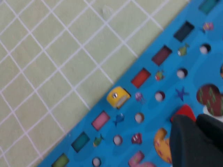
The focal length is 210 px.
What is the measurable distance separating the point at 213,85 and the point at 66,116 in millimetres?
191

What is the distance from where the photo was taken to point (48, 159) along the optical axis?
0.977ft

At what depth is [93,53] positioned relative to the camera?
0.969ft

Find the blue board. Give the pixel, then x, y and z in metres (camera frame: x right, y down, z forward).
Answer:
[153,114], at (0.051, 0.036, 0.263)

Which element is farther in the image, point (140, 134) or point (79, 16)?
point (79, 16)

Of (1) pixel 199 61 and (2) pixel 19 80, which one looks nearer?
(1) pixel 199 61

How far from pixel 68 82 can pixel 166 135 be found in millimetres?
149

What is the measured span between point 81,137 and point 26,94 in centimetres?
10.7

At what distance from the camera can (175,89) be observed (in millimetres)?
258

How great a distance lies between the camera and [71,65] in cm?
30.2

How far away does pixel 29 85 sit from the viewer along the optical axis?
0.315 metres

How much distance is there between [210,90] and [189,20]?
88 millimetres

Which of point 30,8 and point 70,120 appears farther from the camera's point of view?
point 30,8

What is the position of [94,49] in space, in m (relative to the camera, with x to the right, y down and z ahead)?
(-0.025, -0.050, 0.296)

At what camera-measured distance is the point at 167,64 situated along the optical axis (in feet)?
0.862

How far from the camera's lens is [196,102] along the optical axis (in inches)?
9.97

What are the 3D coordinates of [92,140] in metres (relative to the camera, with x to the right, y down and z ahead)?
(-0.026, 0.072, 0.282)

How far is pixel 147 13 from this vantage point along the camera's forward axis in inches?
11.14
